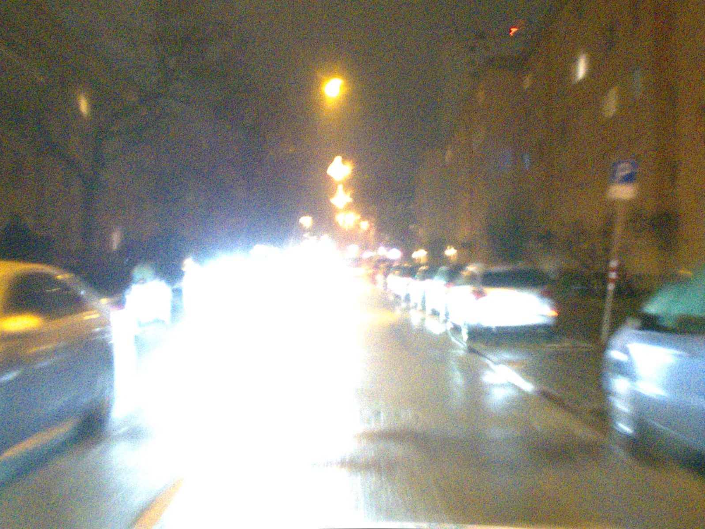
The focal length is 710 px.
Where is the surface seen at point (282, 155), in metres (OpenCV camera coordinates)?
(-2.89, -4.28, 29.38)

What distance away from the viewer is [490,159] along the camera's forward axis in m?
53.0

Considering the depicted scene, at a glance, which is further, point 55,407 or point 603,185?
point 603,185

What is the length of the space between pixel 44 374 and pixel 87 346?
898 millimetres

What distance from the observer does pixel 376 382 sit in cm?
924

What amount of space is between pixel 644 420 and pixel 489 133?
160 ft

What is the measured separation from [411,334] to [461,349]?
2.39m

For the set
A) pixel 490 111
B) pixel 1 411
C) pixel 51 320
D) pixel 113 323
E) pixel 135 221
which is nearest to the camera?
pixel 1 411

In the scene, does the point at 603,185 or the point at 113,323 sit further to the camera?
the point at 603,185

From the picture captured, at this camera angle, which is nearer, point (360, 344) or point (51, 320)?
point (51, 320)

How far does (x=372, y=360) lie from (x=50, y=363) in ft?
22.0

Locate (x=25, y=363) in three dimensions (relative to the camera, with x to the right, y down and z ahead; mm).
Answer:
(-2163, 623, 4787)

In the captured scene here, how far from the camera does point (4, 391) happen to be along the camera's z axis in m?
4.45

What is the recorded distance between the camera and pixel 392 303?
30.0 m

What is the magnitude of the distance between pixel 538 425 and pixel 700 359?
209cm

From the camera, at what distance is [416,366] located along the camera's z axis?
417 inches

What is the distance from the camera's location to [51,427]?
511 cm

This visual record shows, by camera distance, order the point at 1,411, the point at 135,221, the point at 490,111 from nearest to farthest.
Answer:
the point at 1,411 < the point at 490,111 < the point at 135,221

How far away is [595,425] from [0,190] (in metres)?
37.4

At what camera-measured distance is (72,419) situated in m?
5.50

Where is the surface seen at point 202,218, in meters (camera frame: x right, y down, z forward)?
(-10.93, -3.20, 52.24)

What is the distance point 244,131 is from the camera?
2739 centimetres

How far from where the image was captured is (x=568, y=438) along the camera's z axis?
6.47 meters
